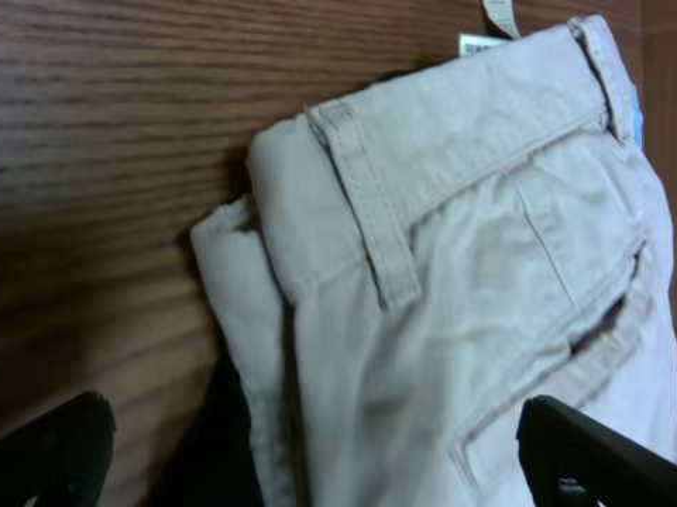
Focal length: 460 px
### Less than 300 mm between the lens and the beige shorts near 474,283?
yes

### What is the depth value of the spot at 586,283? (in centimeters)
about 17.6 cm

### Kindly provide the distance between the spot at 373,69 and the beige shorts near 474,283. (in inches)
about 3.4 in

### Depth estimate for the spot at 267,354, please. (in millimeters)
about 120 mm

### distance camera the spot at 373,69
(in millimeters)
about 168 mm

